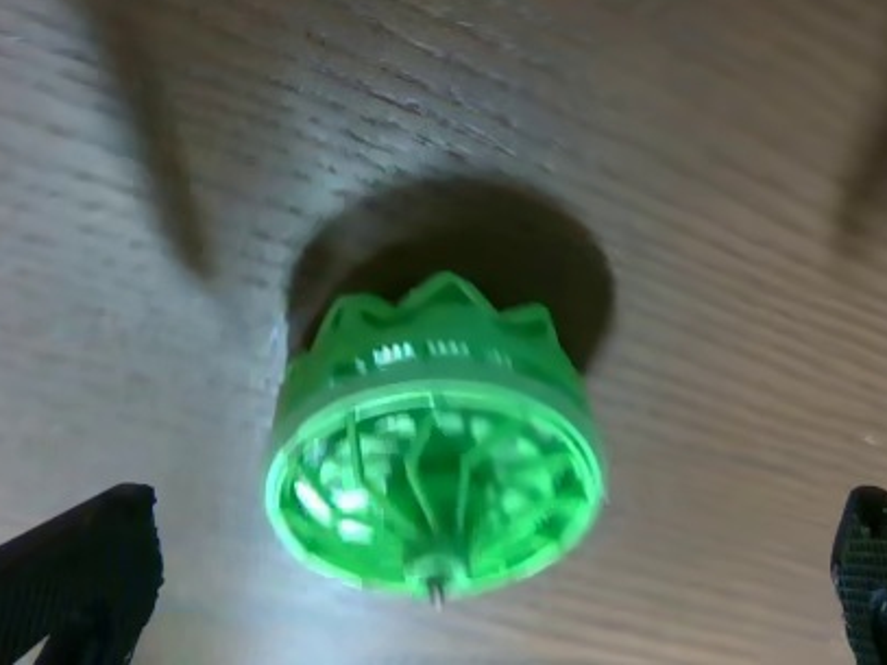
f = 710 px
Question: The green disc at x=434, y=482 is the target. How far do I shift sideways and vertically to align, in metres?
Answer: 0.006 meters left and 0.005 meters up

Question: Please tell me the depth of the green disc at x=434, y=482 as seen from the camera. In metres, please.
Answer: 0.096 meters

